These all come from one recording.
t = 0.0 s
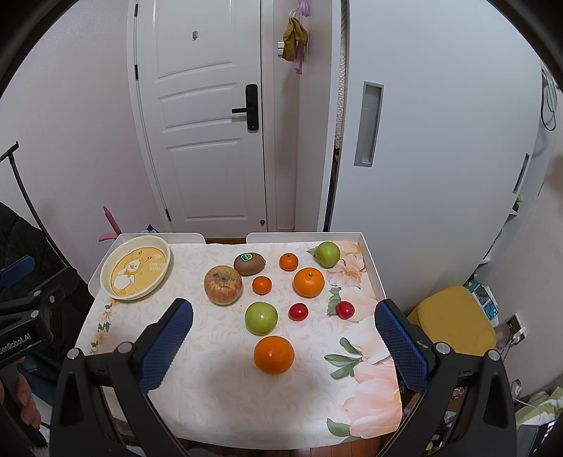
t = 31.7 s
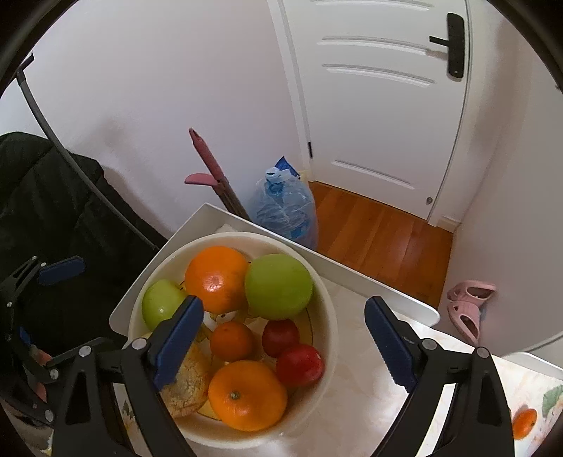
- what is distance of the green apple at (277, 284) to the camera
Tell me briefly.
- It's 14.5 centimeters away.
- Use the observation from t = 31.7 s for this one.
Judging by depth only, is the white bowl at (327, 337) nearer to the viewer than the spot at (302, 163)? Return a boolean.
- true
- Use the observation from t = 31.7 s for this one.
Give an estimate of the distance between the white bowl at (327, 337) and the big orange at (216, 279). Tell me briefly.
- Roughly 9.6 centimeters in a straight line.
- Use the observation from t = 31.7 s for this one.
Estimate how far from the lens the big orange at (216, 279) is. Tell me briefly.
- I'd say 16.4 centimeters.
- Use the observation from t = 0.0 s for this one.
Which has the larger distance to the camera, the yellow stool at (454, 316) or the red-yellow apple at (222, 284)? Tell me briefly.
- My answer is the yellow stool.
